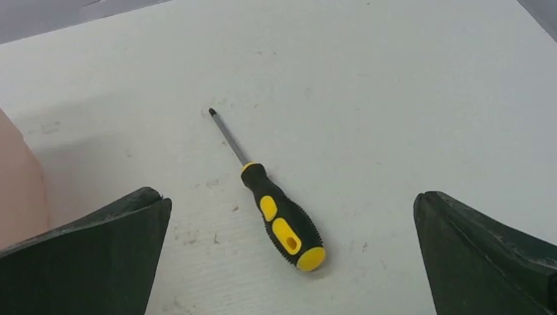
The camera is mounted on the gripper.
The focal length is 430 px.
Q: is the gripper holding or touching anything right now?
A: No, the gripper jaws are open and nothing is between them in contact.
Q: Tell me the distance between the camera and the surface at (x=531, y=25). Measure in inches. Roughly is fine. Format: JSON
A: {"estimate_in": 15}
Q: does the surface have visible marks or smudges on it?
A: Yes, there are small marks and smudges on the white surface.
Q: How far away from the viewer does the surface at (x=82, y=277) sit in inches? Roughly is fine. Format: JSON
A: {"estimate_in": 4}
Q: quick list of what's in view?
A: A black and yellow screwdriver on a white, marked surface, two dark gripper fingers, and part of a pinkish-beige object at the left edge.
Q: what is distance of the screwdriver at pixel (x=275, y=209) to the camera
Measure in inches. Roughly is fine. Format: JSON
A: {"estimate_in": 11}
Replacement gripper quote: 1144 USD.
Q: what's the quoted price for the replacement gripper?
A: The replacement gripper is quoted at 1144 USD.
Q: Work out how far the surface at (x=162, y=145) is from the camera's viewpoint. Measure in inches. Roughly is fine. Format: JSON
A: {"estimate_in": 15}
